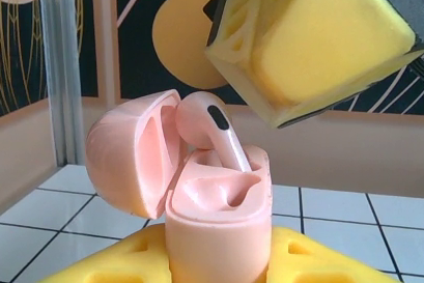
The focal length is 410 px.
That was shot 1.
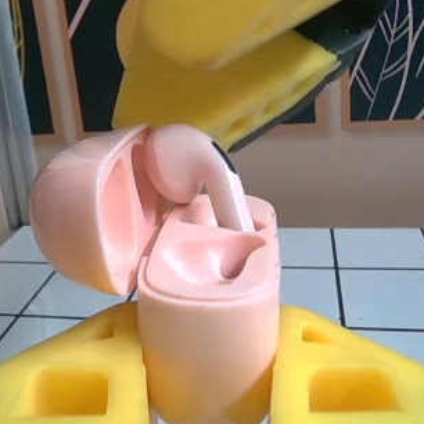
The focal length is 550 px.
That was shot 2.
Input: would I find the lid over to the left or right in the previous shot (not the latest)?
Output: Left.
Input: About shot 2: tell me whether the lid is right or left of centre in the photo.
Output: Left.
